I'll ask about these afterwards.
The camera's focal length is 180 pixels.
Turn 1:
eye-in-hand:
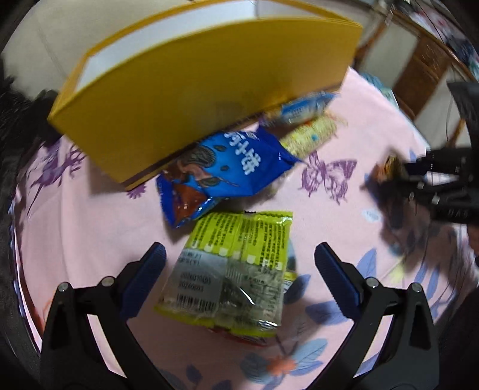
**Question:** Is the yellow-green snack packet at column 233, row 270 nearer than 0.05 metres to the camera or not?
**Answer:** no

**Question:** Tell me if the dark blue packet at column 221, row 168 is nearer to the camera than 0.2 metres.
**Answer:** yes

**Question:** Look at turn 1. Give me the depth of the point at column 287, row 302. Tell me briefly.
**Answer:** 0.127 metres, roughly.

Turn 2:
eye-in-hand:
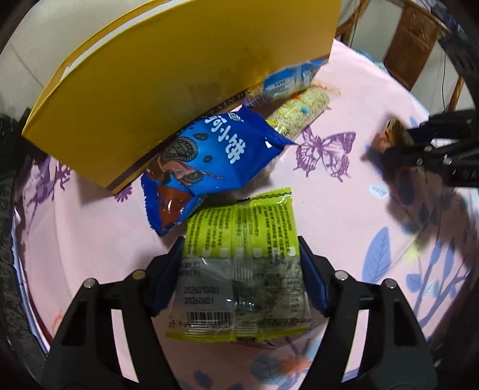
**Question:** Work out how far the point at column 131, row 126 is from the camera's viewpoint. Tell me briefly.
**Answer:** The camera is 0.118 metres from the point at column 131, row 126.

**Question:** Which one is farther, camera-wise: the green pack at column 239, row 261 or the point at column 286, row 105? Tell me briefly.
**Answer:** The point at column 286, row 105 is further away.

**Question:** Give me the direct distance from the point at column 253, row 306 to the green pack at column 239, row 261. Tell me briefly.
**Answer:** The distance is about 0.026 metres.

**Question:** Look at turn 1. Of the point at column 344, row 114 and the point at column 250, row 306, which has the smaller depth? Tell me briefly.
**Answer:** That would be the point at column 250, row 306.

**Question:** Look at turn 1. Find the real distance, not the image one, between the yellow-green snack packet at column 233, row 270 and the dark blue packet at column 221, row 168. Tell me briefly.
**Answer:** Around 0.075 metres.

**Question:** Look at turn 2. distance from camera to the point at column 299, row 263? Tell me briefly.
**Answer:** Roughly 0.093 metres from the viewpoint.

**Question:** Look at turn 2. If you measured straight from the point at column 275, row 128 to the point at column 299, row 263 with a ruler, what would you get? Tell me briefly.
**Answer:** Looks like 0.099 metres.

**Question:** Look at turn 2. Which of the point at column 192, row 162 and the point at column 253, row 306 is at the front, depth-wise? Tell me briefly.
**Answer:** The nearer one is the point at column 253, row 306.

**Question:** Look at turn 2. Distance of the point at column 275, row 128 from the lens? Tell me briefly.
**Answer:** Roughly 0.137 metres from the viewpoint.

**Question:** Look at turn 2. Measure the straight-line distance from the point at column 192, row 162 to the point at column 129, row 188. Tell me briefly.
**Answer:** Somewhere around 0.092 metres.

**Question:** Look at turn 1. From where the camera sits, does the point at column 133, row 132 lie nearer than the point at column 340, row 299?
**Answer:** no

